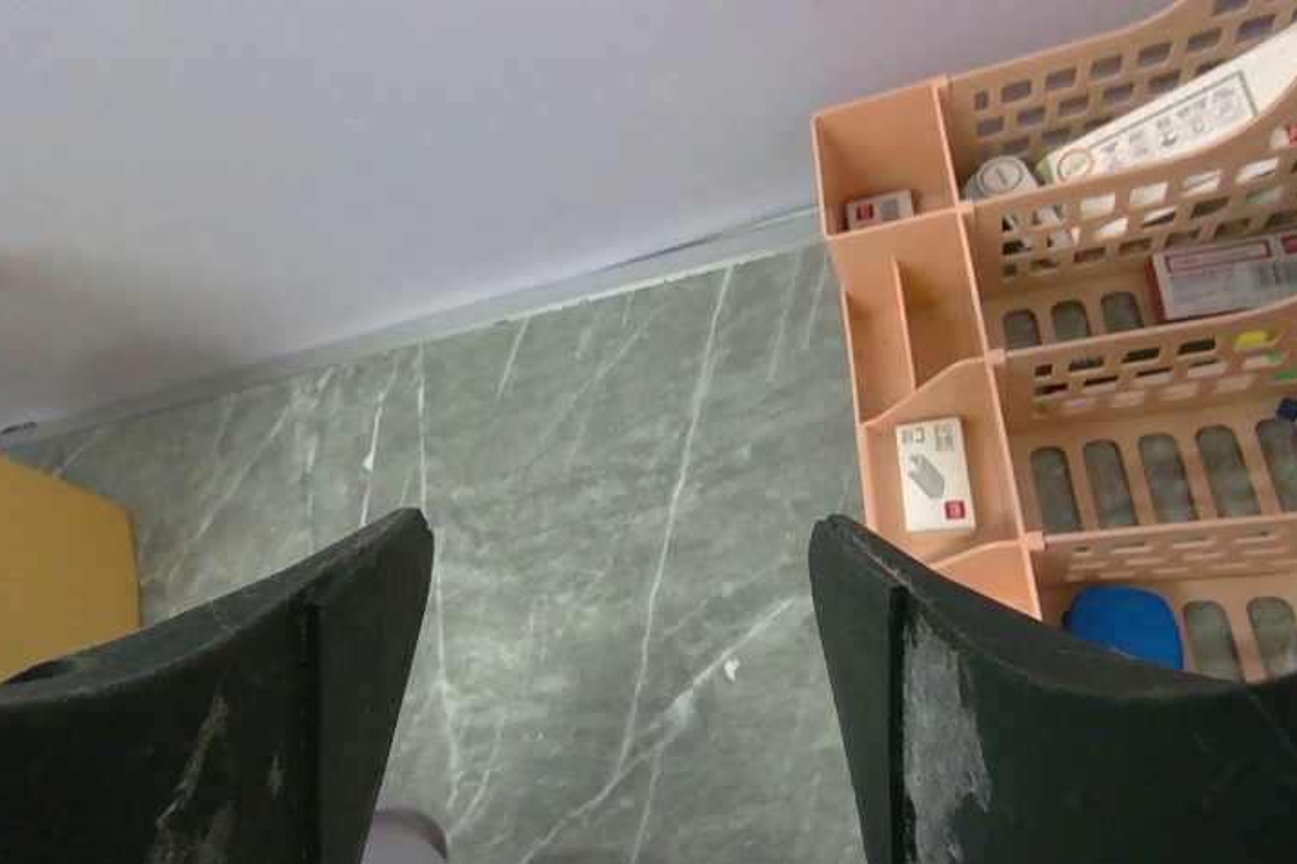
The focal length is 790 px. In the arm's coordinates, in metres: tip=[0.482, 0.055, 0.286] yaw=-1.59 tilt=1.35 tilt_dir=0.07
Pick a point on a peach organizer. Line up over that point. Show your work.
Peach organizer: at (1152, 486)
Where the gripper would land: (857, 711)
Offset right in the image ≈ 0.148 m
Offset up in the image ≈ 0.092 m
Image right, in the arm's axes = (cos(yaw), sin(yaw)) = (cos(-1.59), sin(-1.59)) = (-0.019, -1.000)
Image up, in the arm's axes = (-sin(yaw), cos(yaw)) = (1.000, -0.019)
Move = offset right · image right + offset up · image up = 0.148 · (-0.019, -1.000) + 0.092 · (1.000, -0.019) = (0.089, -0.150) m
Target = tip + move = (0.482, 0.055) + (0.089, -0.150) = (0.571, -0.095) m
Length of the move = √(0.089² + (-0.150)²) = 0.174 m
Lined up before the move (within 0.02 m)? 0.174 ≥ 0.02, so no
